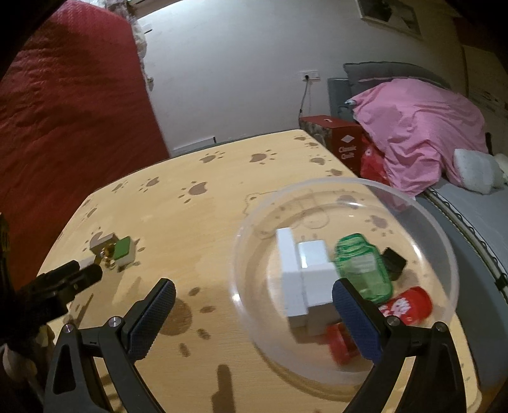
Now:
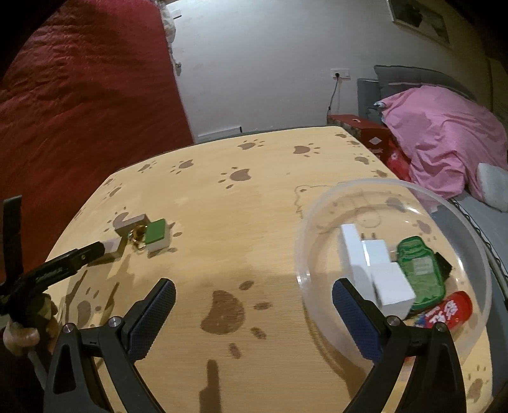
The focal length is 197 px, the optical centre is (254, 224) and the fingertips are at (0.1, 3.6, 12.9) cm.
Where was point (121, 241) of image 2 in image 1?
[95, 259]
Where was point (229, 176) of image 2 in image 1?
[188, 191]
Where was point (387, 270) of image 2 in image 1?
[320, 271]
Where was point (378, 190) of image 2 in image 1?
[330, 189]
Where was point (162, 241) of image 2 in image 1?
[127, 256]
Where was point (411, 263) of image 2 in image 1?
[350, 262]
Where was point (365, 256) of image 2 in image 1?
[301, 258]
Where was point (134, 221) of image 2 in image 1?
[105, 240]
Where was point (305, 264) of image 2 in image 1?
[243, 270]
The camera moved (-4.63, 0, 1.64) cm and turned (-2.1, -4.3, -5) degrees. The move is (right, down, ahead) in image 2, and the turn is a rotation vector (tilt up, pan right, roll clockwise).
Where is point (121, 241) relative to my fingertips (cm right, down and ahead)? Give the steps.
Same point in image 1: (95, 259)
Lens distortion: too large to triangulate
Estimated depth ≈ 24.5 cm
Right of the camera ≈ -20.1 cm
Down from the camera ≈ 2.7 cm
From the fingertips = (right, down, depth) - fingertips = (-20.1, 2.7, 24.5) - (0.1, 3.6, 12.9) = (-20.2, -0.9, 11.6) cm
If I closed now, would that point be between the fingertips? no
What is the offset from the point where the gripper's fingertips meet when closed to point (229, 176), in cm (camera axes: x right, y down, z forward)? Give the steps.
Same point in image 1: (188, 191)
Lens distortion: too large to triangulate
Estimated depth ≈ 33.8 cm
Right of the camera ≈ -4.6 cm
Down from the camera ≈ -8.4 cm
From the fingertips = (right, down, depth) - fingertips = (-4.6, -8.4, 33.8) - (0.1, 3.6, 12.9) = (-4.7, -12.0, 20.9) cm
If I closed now, would that point be between the fingertips? no
